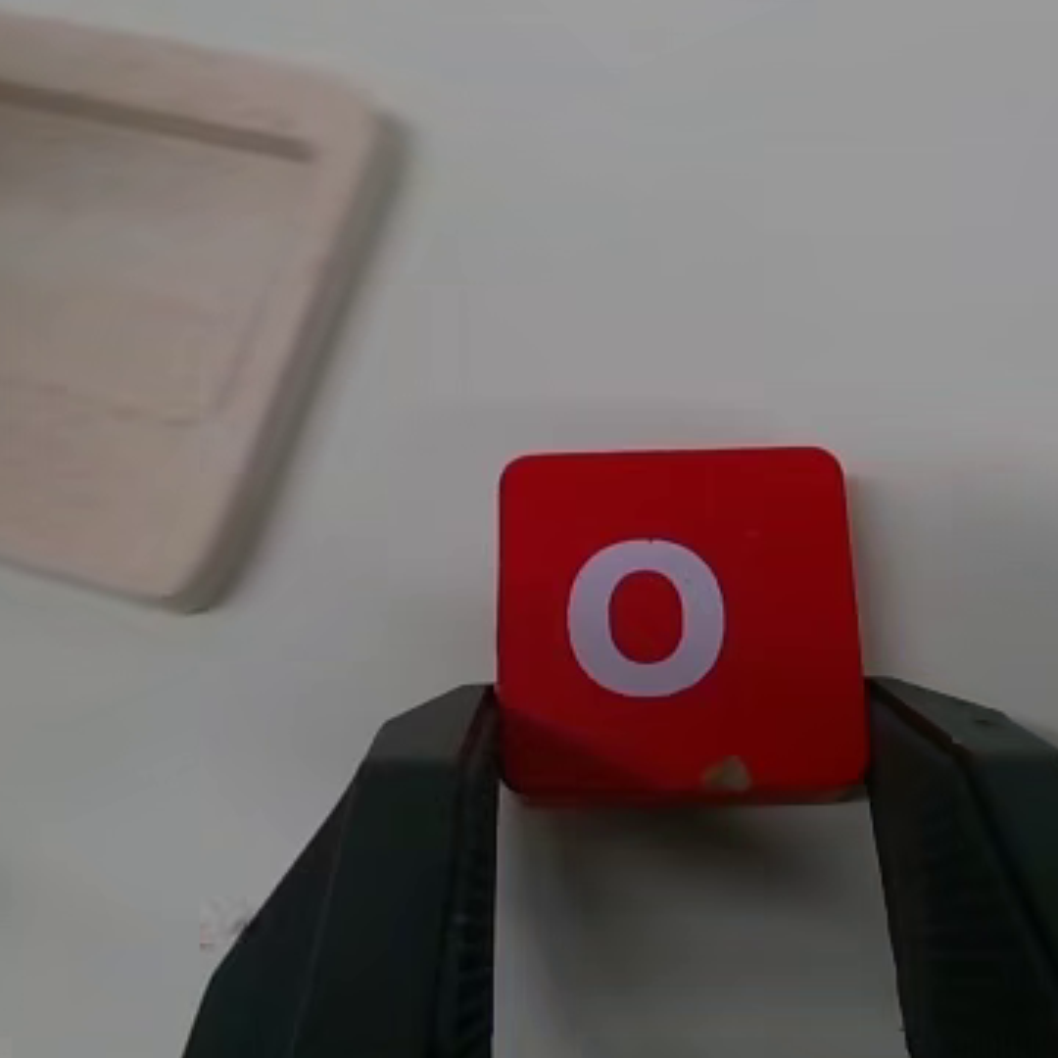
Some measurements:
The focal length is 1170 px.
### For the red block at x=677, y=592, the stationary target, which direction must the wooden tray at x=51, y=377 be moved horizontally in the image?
right

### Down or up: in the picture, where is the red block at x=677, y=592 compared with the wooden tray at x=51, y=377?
down

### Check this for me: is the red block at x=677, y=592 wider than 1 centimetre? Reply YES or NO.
YES

